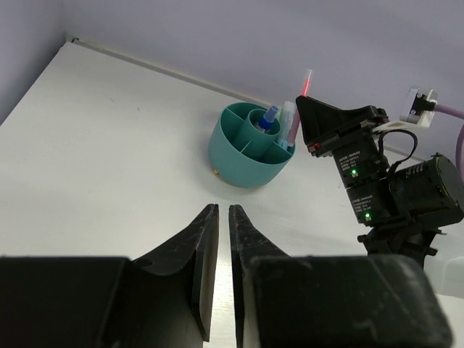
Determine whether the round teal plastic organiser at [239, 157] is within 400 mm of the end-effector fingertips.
yep

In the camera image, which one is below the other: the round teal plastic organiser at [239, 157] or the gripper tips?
the gripper tips

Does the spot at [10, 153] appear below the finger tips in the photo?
nope

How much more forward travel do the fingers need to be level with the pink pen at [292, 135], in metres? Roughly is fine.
0.30 m

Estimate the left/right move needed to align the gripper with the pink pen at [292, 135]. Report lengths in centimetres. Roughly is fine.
right by 11 cm

